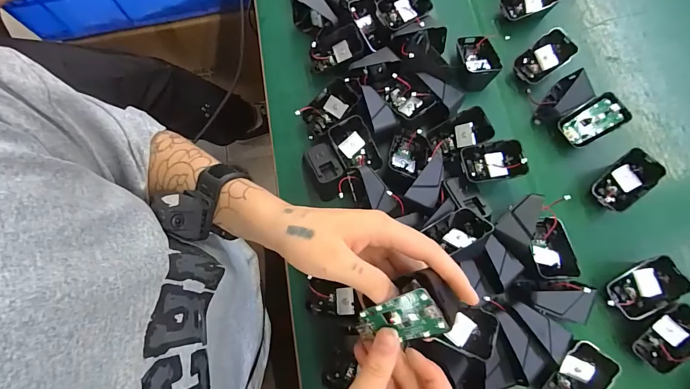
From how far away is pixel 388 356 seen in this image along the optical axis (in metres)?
0.230

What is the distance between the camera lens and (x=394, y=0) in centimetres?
44.5

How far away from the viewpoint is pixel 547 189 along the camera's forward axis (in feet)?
1.459

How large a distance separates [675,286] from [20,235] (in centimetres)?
53.9

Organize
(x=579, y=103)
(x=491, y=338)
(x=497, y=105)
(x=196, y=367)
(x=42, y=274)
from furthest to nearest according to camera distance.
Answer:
(x=497, y=105) > (x=579, y=103) > (x=491, y=338) > (x=196, y=367) > (x=42, y=274)

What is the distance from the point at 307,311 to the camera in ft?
1.211

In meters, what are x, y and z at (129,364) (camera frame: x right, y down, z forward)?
(-0.126, 0.100, 0.202)

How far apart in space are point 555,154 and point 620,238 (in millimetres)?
123

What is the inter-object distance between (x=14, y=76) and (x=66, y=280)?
0.424ft

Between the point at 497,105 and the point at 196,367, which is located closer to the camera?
the point at 196,367

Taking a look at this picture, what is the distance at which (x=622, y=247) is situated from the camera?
1.316 feet

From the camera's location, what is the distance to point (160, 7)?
832 mm

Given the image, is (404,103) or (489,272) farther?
(404,103)

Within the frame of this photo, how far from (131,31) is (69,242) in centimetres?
90.6

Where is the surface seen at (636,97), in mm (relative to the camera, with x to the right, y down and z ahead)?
(378, -126, 447)

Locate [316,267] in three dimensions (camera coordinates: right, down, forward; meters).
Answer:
(-0.019, 0.049, 0.233)

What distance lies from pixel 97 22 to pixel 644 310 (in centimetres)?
115.3

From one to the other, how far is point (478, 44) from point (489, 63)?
3.0 cm

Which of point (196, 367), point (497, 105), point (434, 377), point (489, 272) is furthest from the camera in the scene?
point (497, 105)

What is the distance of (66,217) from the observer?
190mm

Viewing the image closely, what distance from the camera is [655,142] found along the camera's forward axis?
0.434 metres

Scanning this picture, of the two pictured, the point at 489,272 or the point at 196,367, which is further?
the point at 489,272

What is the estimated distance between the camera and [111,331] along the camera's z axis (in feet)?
0.637
